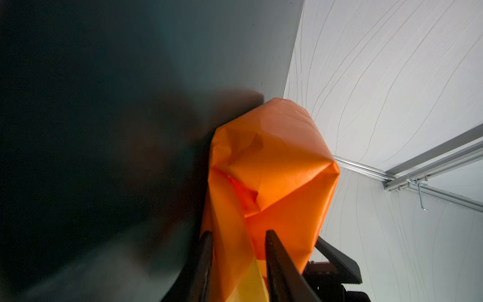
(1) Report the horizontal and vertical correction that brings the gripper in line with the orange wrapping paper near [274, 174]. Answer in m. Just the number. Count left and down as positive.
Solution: -0.019, -0.033
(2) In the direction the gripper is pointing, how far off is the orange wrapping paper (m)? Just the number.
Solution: 0.016
